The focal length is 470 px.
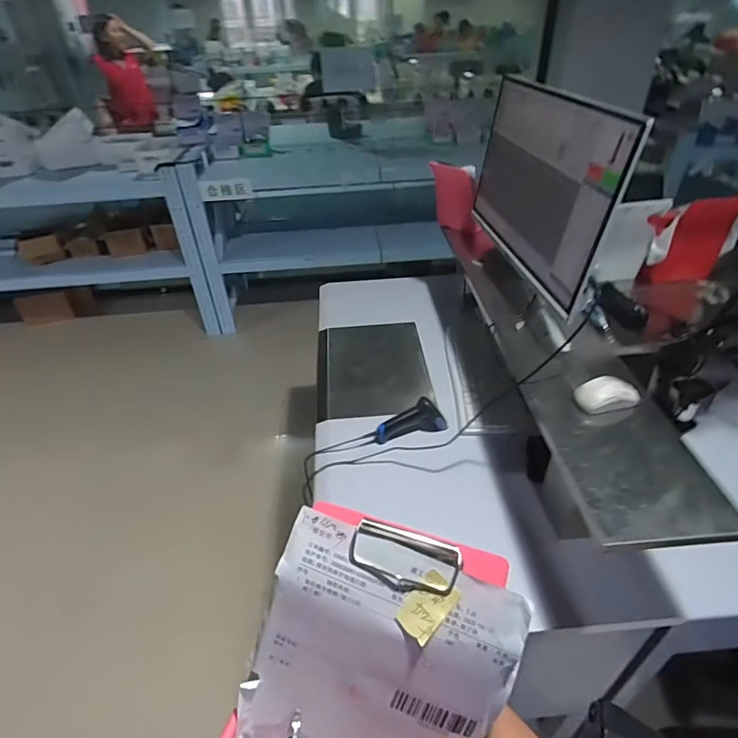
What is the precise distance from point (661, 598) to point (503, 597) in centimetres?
64.4

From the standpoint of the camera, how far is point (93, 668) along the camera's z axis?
1.377 meters

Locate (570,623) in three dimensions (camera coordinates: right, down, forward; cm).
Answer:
(31.9, 40.2, 74.1)

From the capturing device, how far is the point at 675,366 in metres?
0.895

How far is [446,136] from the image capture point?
2.535 metres

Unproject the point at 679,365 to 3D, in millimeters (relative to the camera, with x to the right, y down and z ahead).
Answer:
(585, -7, 887)

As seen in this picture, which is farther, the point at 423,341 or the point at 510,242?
the point at 423,341

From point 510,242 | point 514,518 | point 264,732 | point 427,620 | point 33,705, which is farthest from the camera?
point 33,705

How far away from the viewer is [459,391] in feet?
3.661

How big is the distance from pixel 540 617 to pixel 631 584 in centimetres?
15.7

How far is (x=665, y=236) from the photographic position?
96.8cm

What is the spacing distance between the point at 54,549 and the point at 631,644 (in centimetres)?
163.7

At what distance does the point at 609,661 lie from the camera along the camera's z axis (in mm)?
1103

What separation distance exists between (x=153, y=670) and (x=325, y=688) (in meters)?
1.487

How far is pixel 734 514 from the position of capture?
61.0cm

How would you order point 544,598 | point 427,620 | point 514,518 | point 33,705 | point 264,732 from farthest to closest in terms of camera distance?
point 33,705, point 514,518, point 544,598, point 264,732, point 427,620

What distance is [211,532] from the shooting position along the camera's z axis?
1584mm

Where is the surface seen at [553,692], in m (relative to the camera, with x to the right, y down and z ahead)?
(0.465, 0.817, 1.185)

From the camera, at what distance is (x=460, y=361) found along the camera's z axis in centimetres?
119.3

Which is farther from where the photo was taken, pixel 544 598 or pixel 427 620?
pixel 544 598

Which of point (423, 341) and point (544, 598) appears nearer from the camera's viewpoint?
point (544, 598)

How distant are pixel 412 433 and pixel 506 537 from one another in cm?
29.8

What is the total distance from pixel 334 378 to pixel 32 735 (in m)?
1.260
